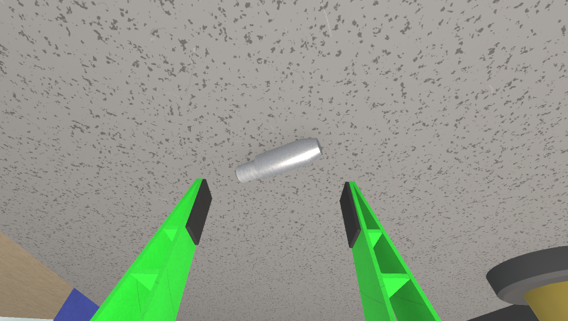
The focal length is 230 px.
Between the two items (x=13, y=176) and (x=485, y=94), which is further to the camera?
(x=13, y=176)

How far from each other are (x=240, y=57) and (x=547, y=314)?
302 millimetres

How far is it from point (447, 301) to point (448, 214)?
21.4 cm

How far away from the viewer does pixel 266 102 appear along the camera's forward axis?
0.100 m

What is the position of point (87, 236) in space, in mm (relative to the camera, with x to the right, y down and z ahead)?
(-159, 62, 183)

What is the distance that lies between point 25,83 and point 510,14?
187mm

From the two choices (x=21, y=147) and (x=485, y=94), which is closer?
(x=485, y=94)

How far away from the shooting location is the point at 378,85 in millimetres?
94

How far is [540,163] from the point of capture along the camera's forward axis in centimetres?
12.3

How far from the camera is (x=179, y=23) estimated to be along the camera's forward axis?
8.0 cm

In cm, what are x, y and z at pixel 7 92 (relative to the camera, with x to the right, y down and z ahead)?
(-12.0, -3.0, 9.8)

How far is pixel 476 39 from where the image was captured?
8.2 cm

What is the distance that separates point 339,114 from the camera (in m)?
0.104

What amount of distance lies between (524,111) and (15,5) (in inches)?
7.97

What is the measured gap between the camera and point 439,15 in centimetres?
7.7

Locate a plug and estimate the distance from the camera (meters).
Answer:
(280,160), 0.107 meters

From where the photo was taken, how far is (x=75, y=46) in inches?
3.35

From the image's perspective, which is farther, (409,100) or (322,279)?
(322,279)
